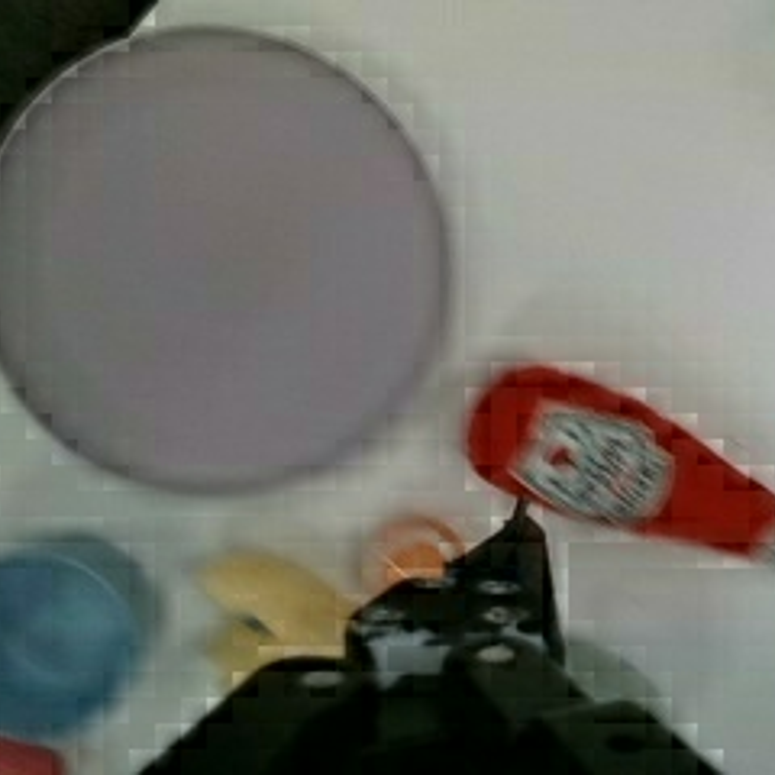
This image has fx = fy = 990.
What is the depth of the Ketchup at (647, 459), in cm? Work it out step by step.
Physical span ≈ 6.2 cm
Edge pixels: (623, 526), (664, 414)
Apparent span = √((664 − 623)² + (526 − 414)²) = 119 px
Depth = focal length × physical span / apparent span = 990 × 6.2 / 119 = 51.6 cm
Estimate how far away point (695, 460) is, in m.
0.510
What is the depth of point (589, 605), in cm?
53.5
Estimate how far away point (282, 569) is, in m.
0.534
